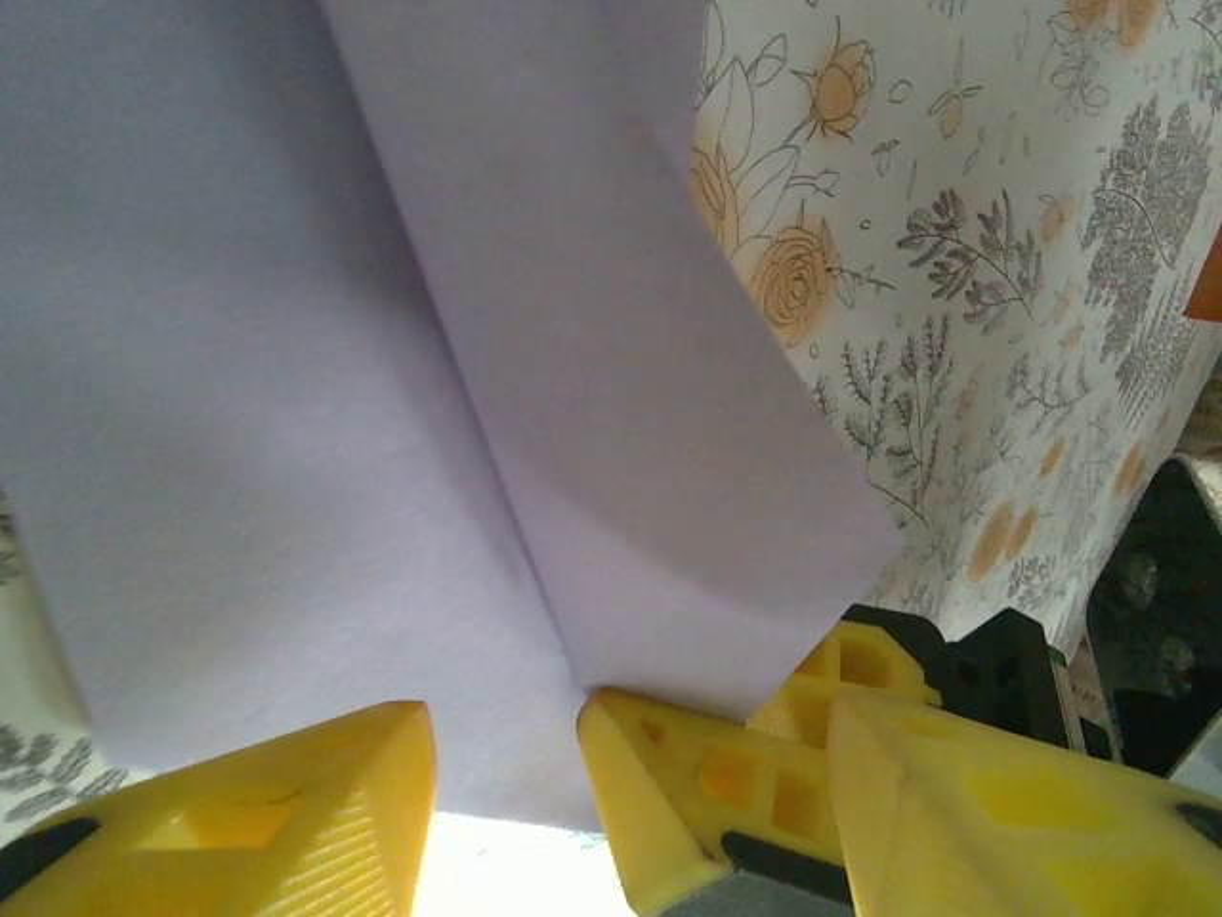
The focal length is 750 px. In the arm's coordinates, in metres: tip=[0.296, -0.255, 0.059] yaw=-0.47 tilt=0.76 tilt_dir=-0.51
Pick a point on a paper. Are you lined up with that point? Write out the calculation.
Paper: pixel (384, 383)
Spot straight below the gripper: (447, 584)
Error right in the image: about -0.004 m
Error up in the image: about 0.037 m
Image right, in the arm's axes = (cos(yaw), sin(yaw)) = (cos(-0.47), sin(-0.47)) = (0.892, -0.453)
Image up, in the arm's axes = (-sin(yaw), cos(yaw)) = (0.453, 0.892)
Move = error right * image right + error up * image up = -0.004 * (0.892, -0.453) + 0.037 * (0.453, 0.892) = (0.013, 0.035) m
New position = tip + move = (0.296, -0.255) + (0.013, 0.035) = (0.309, -0.220) m
Distance to move = sqrt(0.013^2 + 0.035^2) = 0.037 m
Lined up (within 0.02 m)? 0.037 >= 0.02, so no
